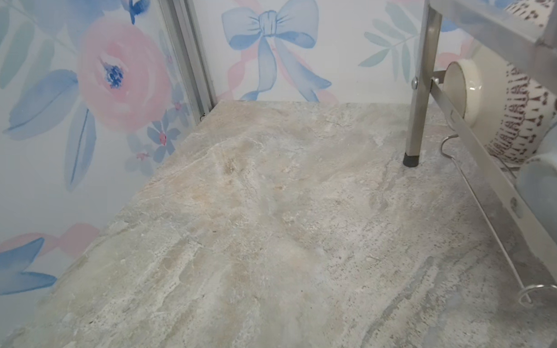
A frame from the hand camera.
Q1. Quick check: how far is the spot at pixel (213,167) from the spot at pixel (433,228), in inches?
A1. Roughly 9.5in in a straight line.

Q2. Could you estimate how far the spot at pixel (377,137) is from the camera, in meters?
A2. Around 0.366m.

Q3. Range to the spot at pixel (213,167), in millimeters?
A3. It's about 361mm away.

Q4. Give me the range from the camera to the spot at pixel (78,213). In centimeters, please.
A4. 34.2cm from the camera.

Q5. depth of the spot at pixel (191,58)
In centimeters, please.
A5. About 48.8cm from the camera.

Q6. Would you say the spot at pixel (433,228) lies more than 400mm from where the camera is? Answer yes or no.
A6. No

